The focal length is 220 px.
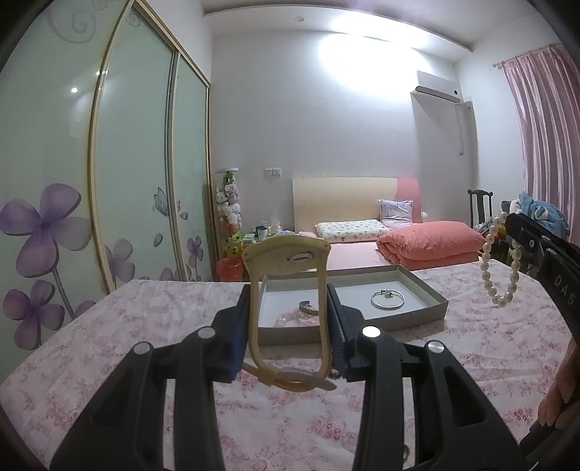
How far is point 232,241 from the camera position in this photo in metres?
2.213

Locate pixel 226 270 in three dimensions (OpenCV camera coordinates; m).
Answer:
(-0.604, 0.317, 2.041)

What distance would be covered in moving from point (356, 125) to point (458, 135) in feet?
5.448

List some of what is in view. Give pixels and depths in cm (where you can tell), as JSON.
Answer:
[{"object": "grey tray", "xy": [421, 317], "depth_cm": 30.5}, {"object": "cream watch", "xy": [288, 261], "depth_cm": 11.6}, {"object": "silver bangle", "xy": [387, 299]}, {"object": "brownish cuff", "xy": [308, 307], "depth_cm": 38.0}]

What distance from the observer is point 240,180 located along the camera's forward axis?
2.333 metres

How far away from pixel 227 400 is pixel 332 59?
120.18 inches

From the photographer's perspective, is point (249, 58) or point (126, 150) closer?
point (126, 150)

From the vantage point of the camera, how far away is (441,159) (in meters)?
2.313

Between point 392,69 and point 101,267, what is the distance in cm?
346.0

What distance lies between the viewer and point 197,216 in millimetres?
1949

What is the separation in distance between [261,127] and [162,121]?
1.188 meters

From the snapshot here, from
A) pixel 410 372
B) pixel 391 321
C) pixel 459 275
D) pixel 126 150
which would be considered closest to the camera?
pixel 410 372

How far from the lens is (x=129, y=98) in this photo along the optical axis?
850mm

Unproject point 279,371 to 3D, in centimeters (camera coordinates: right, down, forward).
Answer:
(-0.5, 6.6, 9.5)

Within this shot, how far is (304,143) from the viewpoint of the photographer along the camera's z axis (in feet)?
7.451

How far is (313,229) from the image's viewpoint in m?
2.366

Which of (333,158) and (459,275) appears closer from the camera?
(459,275)

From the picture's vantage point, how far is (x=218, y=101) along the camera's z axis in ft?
7.019
